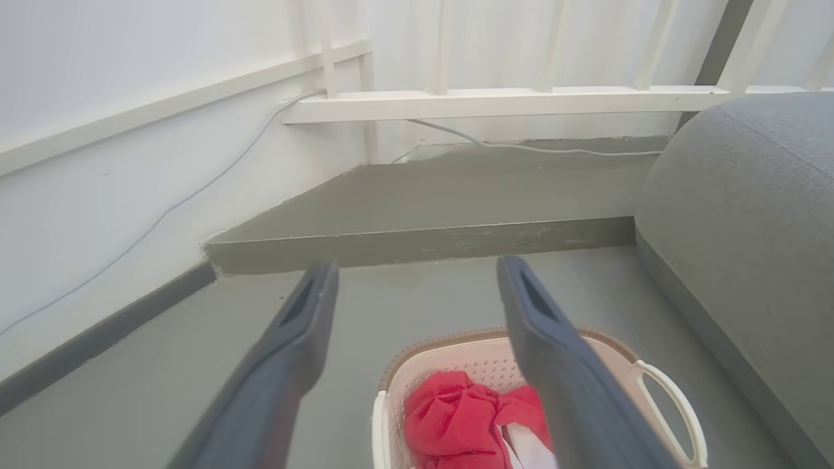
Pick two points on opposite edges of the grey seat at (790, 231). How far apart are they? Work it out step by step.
Actual size ≈ 47.1 cm
Opposite edges: (790, 94), (790, 454)
Apparent size = 454 - 94 = 360 px
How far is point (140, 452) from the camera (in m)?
0.510
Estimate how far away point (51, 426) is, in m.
0.532
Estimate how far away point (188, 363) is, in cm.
61.7
